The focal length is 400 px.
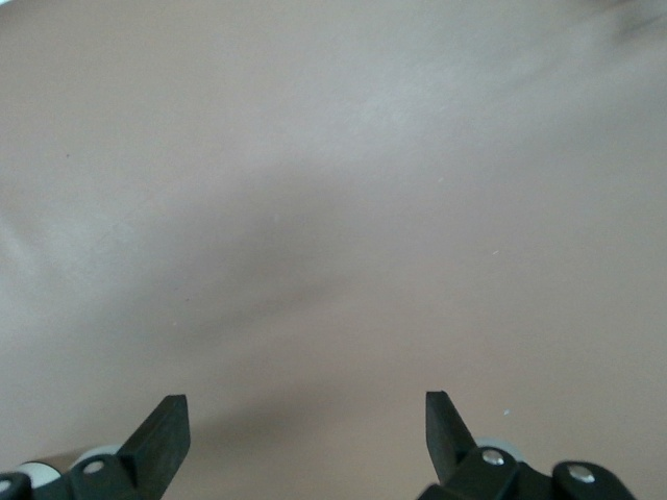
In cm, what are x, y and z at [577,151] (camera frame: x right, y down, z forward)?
(27.4, -11.4, 45.3)

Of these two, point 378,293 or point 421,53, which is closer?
point 421,53

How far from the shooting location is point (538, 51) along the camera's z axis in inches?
16.81

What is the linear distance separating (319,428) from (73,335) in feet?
1.089

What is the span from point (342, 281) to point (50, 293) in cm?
35.1

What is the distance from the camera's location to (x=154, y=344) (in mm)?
500

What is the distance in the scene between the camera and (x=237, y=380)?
1.686ft

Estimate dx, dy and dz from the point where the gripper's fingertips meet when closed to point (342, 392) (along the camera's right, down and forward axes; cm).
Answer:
(1.9, 12.2, 35.7)

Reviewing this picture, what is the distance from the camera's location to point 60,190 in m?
0.452

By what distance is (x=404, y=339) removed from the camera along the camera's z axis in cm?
50.5

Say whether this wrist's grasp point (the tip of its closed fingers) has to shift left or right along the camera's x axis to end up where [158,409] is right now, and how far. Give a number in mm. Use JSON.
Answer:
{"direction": "left", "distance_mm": 49}

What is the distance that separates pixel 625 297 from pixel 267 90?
0.497 meters

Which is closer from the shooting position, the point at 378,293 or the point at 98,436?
the point at 378,293

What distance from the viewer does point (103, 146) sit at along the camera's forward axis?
1.451ft

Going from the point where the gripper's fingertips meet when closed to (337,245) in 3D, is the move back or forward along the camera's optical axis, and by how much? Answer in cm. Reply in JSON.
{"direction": "forward", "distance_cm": 31.0}

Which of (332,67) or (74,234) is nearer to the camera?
(332,67)

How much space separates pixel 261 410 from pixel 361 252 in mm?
248

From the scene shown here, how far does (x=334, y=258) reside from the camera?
478mm

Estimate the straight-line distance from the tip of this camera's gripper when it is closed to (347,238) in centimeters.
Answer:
31.8

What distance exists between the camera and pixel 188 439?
0.487 feet

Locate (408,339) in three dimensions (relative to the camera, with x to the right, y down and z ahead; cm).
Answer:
(9.0, 11.0, 50.5)

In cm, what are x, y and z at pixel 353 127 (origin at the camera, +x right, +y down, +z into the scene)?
(1.9, -13.6, 44.3)

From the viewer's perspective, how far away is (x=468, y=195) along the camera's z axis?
0.463m

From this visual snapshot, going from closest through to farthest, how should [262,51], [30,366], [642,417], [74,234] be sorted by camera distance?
[262,51]
[74,234]
[30,366]
[642,417]

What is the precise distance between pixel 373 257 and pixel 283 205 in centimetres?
12.1

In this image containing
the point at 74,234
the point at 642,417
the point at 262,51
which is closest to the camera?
the point at 262,51

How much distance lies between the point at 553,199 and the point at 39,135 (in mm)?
584
